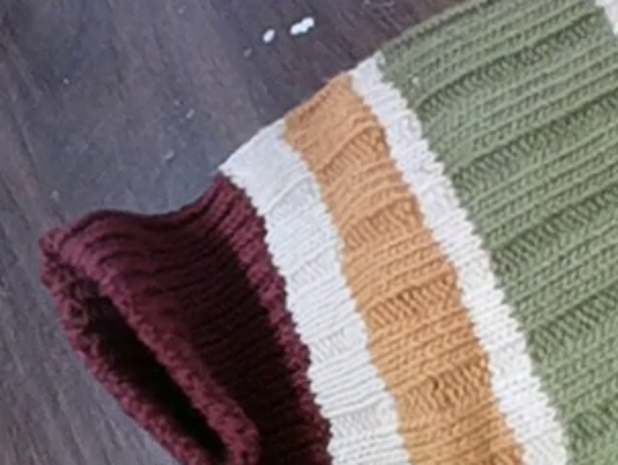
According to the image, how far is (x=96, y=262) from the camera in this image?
9.5 cm

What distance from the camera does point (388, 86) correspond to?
4.05 inches

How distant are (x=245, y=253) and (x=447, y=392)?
40mm

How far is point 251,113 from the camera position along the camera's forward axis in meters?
0.12

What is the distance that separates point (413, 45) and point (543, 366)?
0.05 metres

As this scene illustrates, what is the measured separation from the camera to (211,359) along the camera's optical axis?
0.10m

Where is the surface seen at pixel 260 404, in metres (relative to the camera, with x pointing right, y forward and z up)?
(-0.007, 0.099, -0.025)

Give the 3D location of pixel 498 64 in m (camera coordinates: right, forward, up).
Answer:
(0.028, 0.095, 0.023)

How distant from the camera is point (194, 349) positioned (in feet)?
0.32

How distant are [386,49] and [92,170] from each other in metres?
0.07

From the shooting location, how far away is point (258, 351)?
102mm

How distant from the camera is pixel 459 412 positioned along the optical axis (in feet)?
0.28

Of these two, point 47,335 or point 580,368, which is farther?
point 47,335

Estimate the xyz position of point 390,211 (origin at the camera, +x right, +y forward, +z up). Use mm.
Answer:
(11, 97, 3)

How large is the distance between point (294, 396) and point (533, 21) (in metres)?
0.06

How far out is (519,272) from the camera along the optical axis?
87 millimetres

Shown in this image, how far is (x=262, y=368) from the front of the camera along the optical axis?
10.1cm

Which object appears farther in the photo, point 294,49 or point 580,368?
point 294,49

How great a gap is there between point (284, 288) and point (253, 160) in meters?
0.02

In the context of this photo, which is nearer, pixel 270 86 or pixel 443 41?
pixel 443 41
